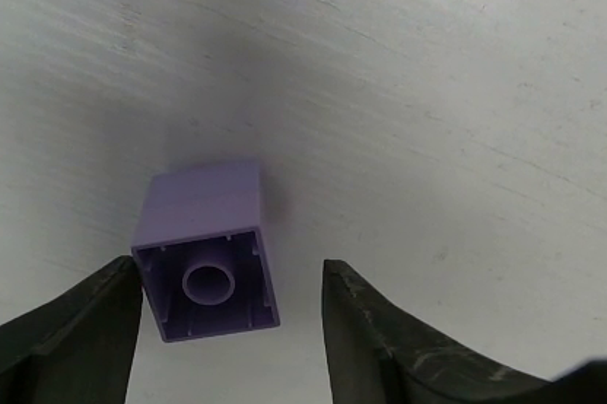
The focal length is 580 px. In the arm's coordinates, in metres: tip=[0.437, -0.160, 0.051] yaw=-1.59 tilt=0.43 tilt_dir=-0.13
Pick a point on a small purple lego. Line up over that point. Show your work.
Small purple lego: at (199, 253)
Spot straight below the gripper: (228, 271)
Error right in the picture ≈ -0.006 m
Error up in the picture ≈ 0.010 m
Picture right, in the arm's axes = (cos(yaw), sin(yaw)) = (cos(-1.59), sin(-1.59)) = (-0.019, -1.000)
Picture up, in the arm's axes = (-sin(yaw), cos(yaw)) = (1.000, -0.019)
Move = error right × picture right + error up × picture up = -0.006 × (-0.019, -1.000) + 0.010 × (1.000, -0.019) = (0.010, 0.006) m
Target = tip + move = (0.437, -0.160) + (0.010, 0.006) = (0.447, -0.154) m
Distance to move = √(0.010² + 0.006²) = 0.012 m
Lined up before moving (within 0.02 m)? 0.012 < 0.02, so yes
